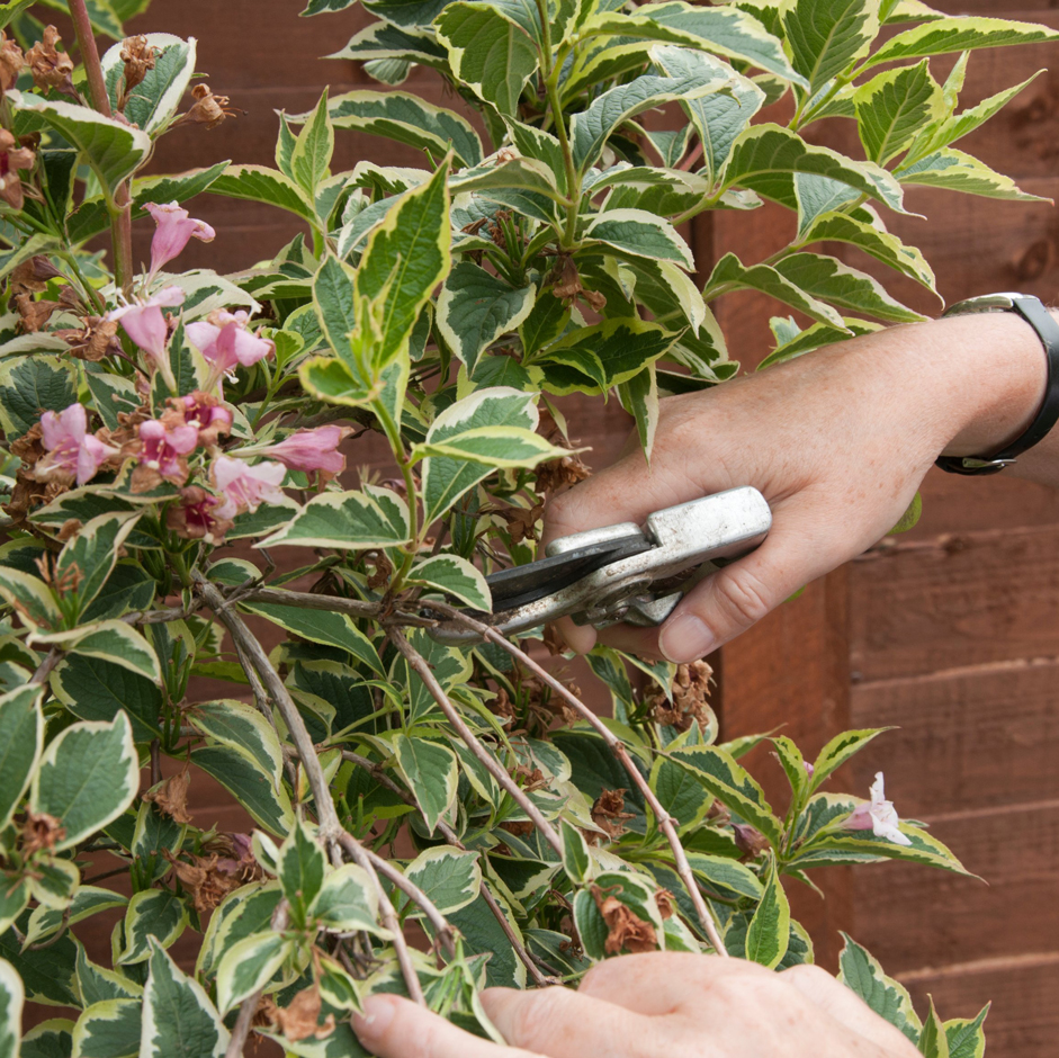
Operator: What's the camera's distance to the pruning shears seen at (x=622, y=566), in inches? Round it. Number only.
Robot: 22
